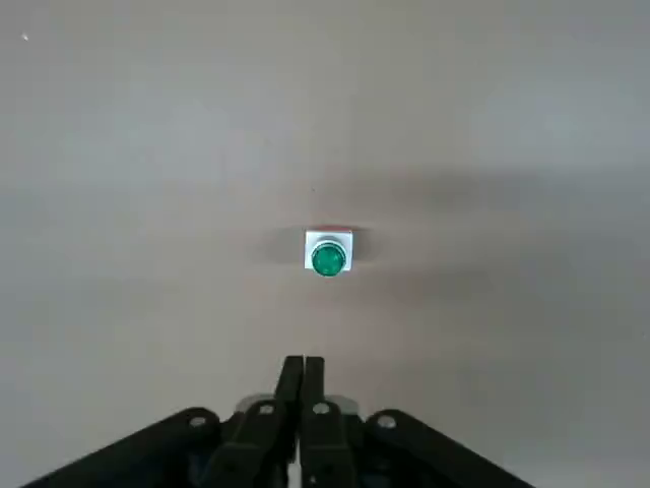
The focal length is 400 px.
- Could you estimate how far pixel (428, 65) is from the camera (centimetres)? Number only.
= 32.1
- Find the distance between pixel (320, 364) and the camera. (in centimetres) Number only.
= 15.2
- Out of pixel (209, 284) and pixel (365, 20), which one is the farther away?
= pixel (209, 284)
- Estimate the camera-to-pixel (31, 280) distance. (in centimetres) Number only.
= 36.2
